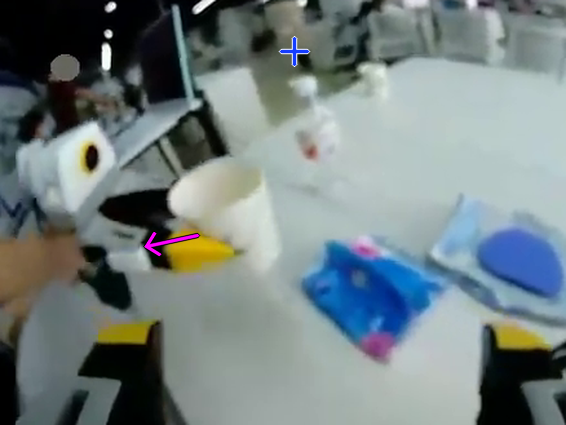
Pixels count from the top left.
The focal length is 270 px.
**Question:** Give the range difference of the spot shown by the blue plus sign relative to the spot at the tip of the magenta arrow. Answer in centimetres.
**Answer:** 471.1

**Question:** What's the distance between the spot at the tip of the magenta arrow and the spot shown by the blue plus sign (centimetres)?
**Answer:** 575.1

